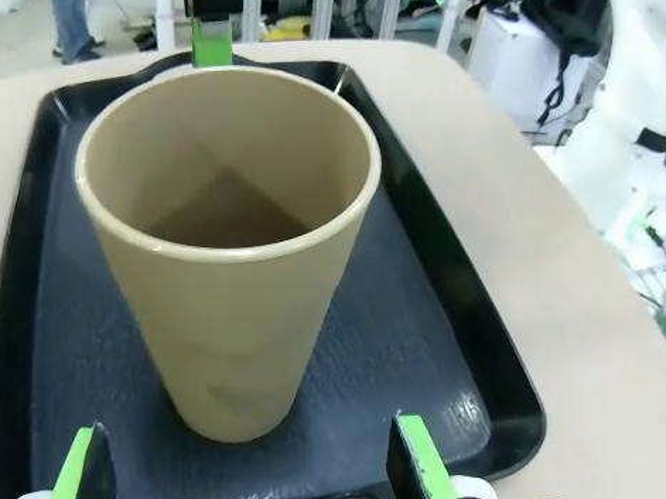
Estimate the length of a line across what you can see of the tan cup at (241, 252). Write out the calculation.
Physical size: about 8.1 cm
Opposite edges: (78, 189), (334, 289)
Apparent size = sqrt((334 - 78)^2 + (289 - 189)^2) = 275 px
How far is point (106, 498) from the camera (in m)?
0.119
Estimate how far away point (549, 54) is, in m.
1.660
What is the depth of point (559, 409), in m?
0.278
